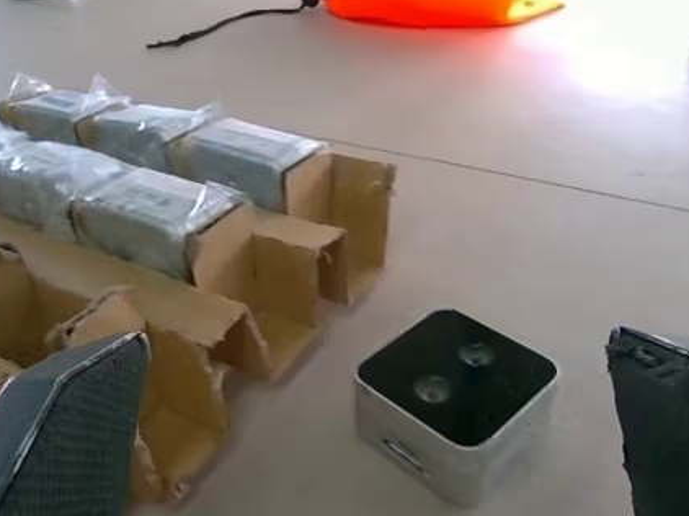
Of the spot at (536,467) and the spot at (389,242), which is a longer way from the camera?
The spot at (389,242) is the more distant one.
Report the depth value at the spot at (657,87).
The spot at (657,87) sits about 39.3 centimeters away.
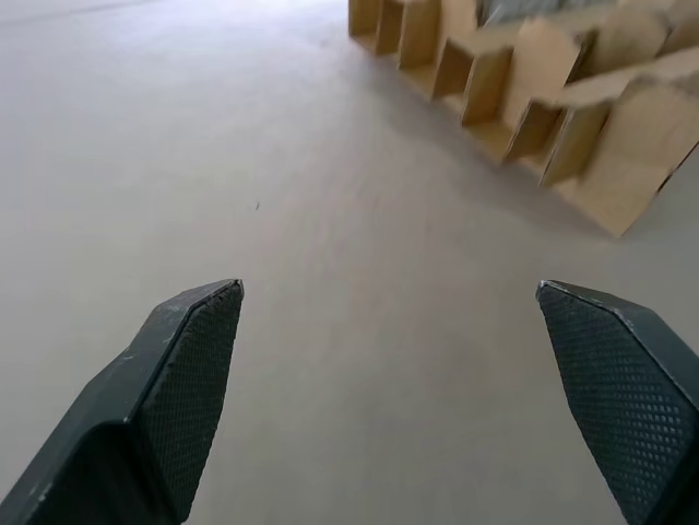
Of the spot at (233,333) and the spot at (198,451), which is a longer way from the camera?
The spot at (233,333) is the more distant one.
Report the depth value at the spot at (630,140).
The spot at (630,140) sits about 14.5 centimeters away.
